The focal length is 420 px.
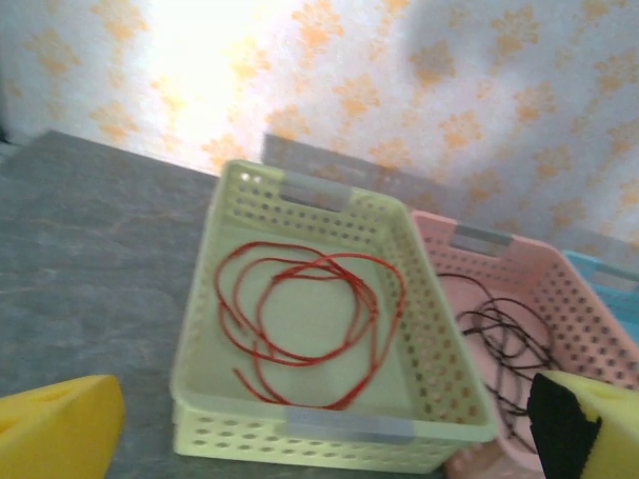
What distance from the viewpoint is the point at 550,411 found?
8.5 centimetres

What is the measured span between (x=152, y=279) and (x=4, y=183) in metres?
0.198

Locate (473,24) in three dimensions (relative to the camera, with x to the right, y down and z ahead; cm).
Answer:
(17.4, -24.3, 46.7)

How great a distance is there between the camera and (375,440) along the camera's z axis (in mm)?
242

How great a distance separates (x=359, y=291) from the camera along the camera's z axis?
45.0 centimetres

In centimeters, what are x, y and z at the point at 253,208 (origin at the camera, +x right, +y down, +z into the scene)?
(-7.5, -3.4, 47.0)

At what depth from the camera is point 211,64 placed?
0.490m

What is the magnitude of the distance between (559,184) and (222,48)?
0.487m

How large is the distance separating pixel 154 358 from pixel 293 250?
203 millimetres

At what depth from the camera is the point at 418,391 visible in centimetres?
35.7

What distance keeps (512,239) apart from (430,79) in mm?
220

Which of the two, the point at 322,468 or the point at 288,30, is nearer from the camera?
the point at 322,468

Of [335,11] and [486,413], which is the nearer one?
[486,413]

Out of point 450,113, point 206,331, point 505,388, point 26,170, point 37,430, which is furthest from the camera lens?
point 450,113

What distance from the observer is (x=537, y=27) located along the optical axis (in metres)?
0.469

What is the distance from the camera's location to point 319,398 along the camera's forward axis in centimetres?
33.6

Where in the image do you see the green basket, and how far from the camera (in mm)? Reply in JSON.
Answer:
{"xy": [335, 420], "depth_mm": 234}

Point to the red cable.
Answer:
(313, 265)

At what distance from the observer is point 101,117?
52.3 centimetres
